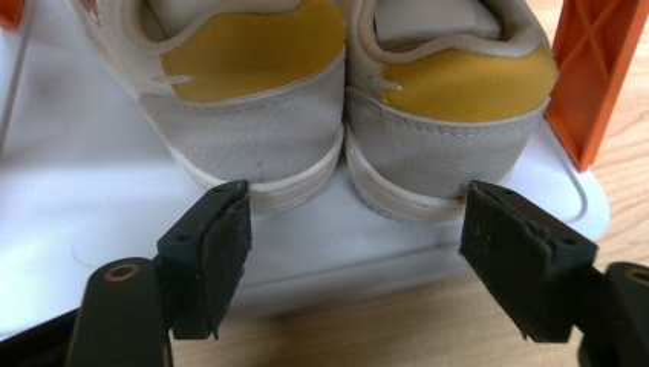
At what distance from the camera does the surface at (x=616, y=130) appear?
(A) 0.127 m
(B) 0.178 m
(C) 0.250 m
B
I need to know which is nearer the camera, the surface at (x=591, y=124) or the surface at (x=285, y=142).
(A) the surface at (x=591, y=124)
(B) the surface at (x=285, y=142)
B
Quick one: the surface at (x=179, y=262) nearer the lens than the surface at (x=354, y=280)?
(A) Yes
(B) No
A
